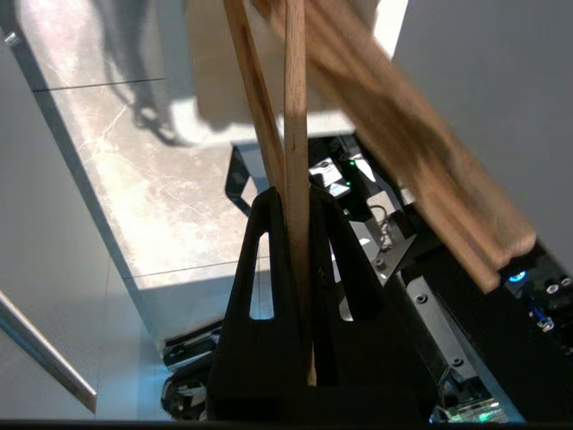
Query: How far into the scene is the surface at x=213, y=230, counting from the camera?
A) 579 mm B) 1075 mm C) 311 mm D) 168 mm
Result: B
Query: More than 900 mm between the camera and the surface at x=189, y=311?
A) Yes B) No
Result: A
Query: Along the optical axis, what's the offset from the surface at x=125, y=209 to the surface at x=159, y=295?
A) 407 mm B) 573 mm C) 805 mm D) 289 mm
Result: D
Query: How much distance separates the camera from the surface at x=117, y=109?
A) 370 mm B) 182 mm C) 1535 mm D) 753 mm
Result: D
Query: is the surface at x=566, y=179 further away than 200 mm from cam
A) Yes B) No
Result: B
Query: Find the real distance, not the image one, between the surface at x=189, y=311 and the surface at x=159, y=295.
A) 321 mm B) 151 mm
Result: B
